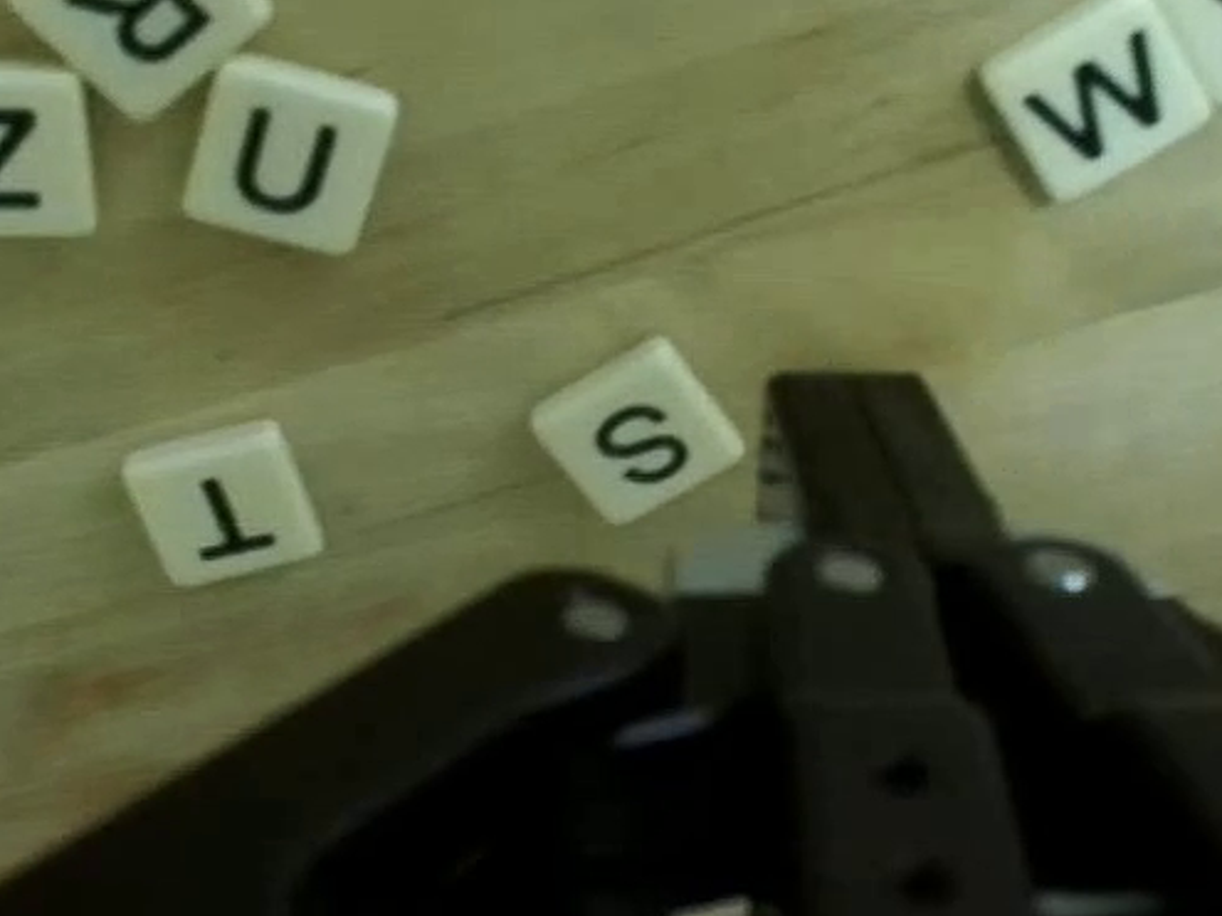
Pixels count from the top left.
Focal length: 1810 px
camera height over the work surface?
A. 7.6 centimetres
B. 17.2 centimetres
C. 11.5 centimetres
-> B
